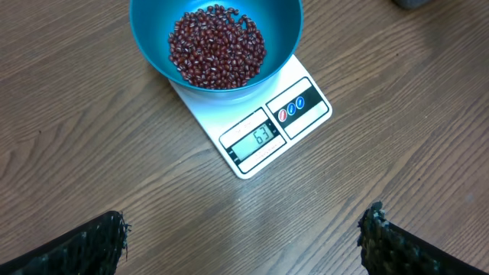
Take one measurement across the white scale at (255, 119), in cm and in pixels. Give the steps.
Actual span ≈ 15.1 cm
Edges: (206, 132), (301, 64)
Span in pixels = √((301 − 206)² + (132 − 64)²) = 117 px
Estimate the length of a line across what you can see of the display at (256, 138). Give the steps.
Actual span ≈ 5.0 cm
Edges: (236, 154), (269, 130)
Span in pixels = √((269 − 236)² + (154 − 130)²) = 41 px
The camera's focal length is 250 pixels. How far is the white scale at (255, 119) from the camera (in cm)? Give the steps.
Distance from the camera = focal length × actual span / span in pixels = 250 × 15.1 / 117 = 32.3 cm
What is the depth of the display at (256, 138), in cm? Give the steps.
Distance from the camera = focal length × actual span / span in pixels = 250 × 5.0 / 41 = 30.5 cm
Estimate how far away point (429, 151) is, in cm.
34.0
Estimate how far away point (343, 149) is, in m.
0.331
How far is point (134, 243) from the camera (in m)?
0.289
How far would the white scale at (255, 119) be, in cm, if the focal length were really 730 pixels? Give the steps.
Distance from the camera = focal length × actual span / span in pixels = 730 × 15.1 / 117 = 94.2 cm
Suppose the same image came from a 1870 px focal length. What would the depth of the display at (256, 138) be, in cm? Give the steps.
Distance from the camera = focal length × actual span / span in pixels = 1870 × 5.0 / 41 = 228.0 cm
